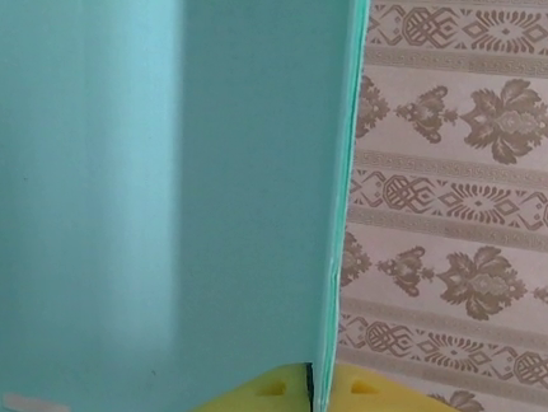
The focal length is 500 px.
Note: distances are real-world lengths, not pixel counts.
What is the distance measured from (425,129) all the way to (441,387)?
24.2 centimetres

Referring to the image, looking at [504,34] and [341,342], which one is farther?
[341,342]

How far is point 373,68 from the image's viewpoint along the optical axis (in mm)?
423

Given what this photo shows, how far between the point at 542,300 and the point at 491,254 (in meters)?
0.058

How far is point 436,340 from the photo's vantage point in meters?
0.452

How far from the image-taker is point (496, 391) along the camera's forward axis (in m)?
0.441

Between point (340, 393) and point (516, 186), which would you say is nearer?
point (340, 393)

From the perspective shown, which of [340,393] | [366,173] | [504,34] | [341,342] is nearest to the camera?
[340,393]

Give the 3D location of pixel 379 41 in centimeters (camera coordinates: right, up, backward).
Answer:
(9.0, 14.1, -41.7)

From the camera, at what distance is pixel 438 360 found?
1.492ft

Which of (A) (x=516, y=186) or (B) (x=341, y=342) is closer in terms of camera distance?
(A) (x=516, y=186)

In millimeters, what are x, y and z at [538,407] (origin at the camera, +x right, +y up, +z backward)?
(238, -182, -430)

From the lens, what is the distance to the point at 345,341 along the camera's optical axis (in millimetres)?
483

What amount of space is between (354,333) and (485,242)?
0.152 metres

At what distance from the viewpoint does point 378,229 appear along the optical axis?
45.0 cm

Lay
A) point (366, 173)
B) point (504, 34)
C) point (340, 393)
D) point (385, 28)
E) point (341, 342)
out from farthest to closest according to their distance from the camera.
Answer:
point (341, 342) > point (366, 173) > point (385, 28) > point (504, 34) > point (340, 393)

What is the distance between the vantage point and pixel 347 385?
80 millimetres

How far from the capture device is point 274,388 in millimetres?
81

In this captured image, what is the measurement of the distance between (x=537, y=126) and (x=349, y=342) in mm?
260

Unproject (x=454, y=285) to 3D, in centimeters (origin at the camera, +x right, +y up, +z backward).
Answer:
(16.2, -7.1, -43.6)

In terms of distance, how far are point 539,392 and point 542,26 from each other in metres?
0.314

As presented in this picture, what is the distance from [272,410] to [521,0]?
406 mm

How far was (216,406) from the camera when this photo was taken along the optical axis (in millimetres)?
75
